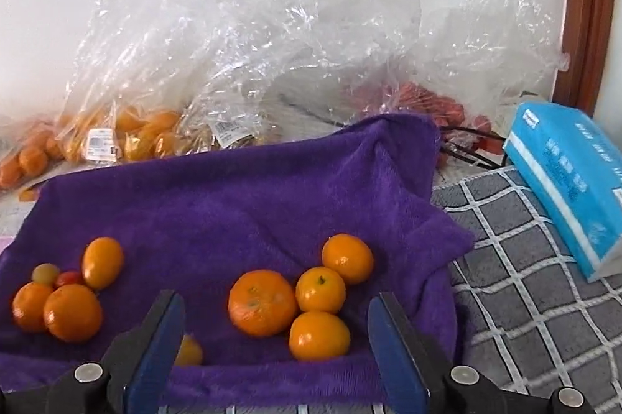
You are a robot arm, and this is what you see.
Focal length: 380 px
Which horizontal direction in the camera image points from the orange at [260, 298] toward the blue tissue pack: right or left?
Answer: Right
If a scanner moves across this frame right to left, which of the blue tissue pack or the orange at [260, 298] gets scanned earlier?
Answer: The blue tissue pack
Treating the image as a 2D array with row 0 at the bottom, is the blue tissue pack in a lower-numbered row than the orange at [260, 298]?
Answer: No
